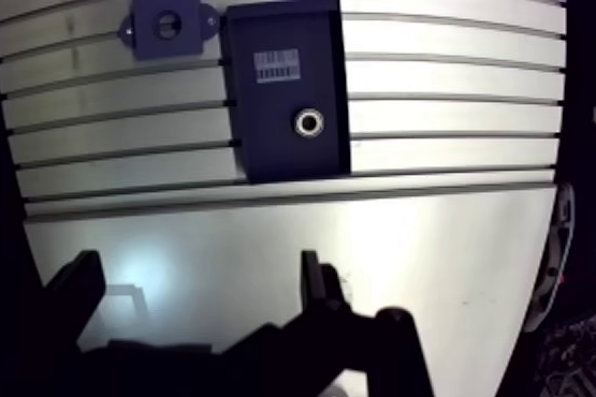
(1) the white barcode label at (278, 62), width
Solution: 2.0 in
